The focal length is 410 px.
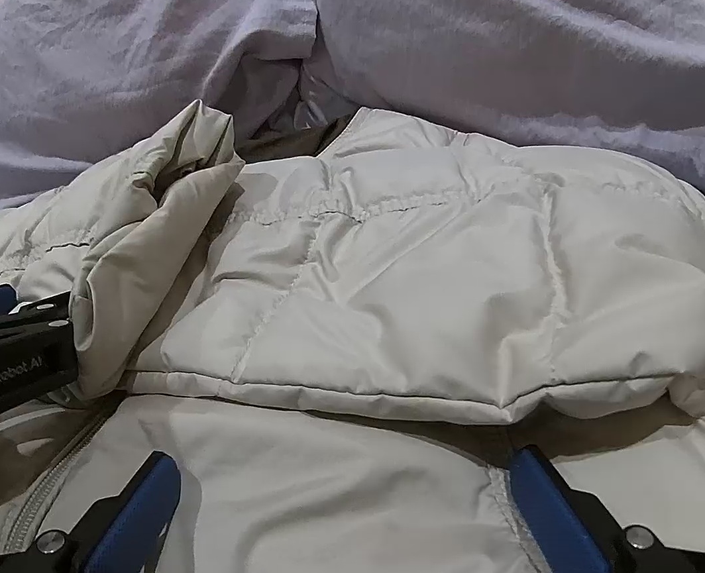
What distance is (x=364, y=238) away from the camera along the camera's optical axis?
0.150 meters

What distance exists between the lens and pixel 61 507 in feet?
0.256

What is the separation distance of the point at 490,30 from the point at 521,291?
0.236 metres

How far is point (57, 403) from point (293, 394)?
90 mm

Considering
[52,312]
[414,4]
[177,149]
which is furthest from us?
[414,4]

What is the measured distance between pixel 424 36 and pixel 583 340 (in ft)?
0.858

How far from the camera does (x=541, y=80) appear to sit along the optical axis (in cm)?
25.1

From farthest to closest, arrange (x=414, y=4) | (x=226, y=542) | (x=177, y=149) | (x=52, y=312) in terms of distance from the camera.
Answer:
(x=414, y=4) > (x=177, y=149) > (x=52, y=312) > (x=226, y=542)

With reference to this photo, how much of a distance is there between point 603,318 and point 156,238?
0.138 m

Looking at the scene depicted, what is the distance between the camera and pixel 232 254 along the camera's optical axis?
0.149 metres

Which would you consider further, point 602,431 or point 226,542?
point 602,431

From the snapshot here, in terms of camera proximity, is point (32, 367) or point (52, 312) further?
point (52, 312)

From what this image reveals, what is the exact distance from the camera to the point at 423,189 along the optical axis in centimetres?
16.5

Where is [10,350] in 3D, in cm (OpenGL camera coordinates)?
(-9.3, -1.4, -8.1)

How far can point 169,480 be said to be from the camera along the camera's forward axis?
0.080 meters

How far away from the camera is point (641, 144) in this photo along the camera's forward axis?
0.252 m

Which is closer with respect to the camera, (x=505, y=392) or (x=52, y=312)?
(x=505, y=392)

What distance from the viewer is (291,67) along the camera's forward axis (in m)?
0.323

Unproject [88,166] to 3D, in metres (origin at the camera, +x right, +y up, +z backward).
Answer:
(-0.263, 0.130, -0.335)

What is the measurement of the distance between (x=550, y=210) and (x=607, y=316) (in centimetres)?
5.3

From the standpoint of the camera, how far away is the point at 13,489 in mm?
80

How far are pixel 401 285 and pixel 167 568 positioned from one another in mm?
100

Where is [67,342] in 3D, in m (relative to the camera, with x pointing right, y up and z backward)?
(-0.086, -0.014, -0.100)
